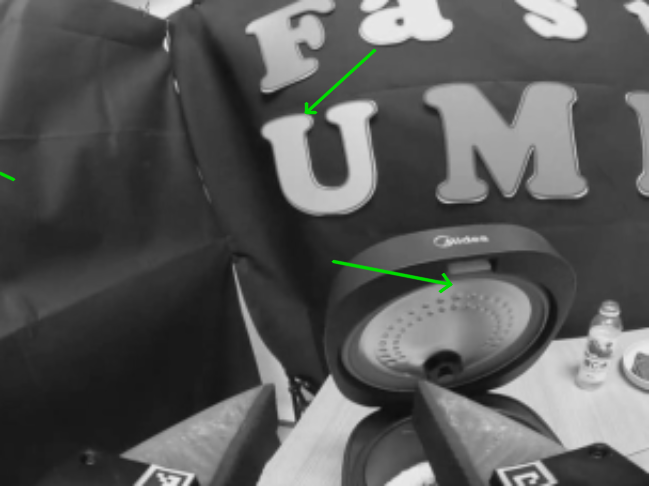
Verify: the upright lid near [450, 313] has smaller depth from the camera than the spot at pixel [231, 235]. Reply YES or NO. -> YES
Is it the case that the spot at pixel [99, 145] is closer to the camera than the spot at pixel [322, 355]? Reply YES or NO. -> YES
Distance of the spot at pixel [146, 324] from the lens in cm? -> Close to 69 centimeters.
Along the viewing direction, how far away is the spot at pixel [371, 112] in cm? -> 75 centimeters or so.
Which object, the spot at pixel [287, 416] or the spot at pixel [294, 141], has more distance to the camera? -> That's the spot at pixel [287, 416].
